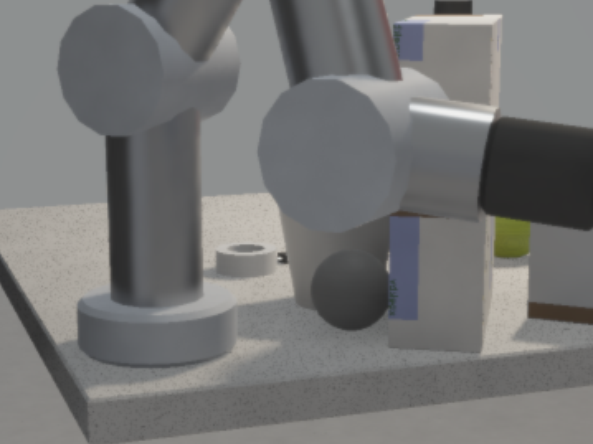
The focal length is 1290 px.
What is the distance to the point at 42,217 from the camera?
1315 millimetres

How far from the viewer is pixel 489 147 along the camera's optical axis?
2.166 feet

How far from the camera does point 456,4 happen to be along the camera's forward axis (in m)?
1.006

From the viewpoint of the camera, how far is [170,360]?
0.809m

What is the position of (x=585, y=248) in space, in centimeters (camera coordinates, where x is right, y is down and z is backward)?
(20.2, 1.9, -90.3)

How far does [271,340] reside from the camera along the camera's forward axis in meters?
0.873

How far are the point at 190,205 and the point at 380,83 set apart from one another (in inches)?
7.69

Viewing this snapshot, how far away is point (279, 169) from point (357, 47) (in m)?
0.077

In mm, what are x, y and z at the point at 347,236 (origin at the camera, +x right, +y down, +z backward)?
(37, 11, -925)

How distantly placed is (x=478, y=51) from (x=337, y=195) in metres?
0.193

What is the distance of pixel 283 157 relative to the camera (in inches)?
26.68

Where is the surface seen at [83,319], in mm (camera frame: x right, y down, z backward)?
(-137, 63, -828)

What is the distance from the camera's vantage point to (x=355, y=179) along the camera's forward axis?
659 millimetres

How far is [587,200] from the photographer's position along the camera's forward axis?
647 millimetres

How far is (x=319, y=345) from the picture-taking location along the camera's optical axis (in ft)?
2.827
